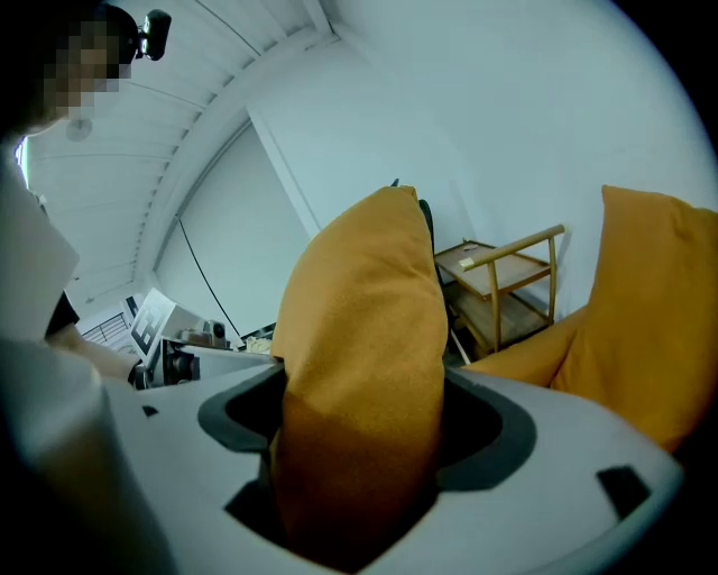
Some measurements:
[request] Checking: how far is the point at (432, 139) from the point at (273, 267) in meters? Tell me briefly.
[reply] The distance is about 1.62 m.
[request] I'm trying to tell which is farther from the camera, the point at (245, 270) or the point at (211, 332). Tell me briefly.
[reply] The point at (245, 270) sits farther back.
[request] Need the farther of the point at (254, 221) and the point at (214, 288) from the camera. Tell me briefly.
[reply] The point at (214, 288) is the farther one.
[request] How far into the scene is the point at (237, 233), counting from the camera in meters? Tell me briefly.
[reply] Estimated at 1.47 m.
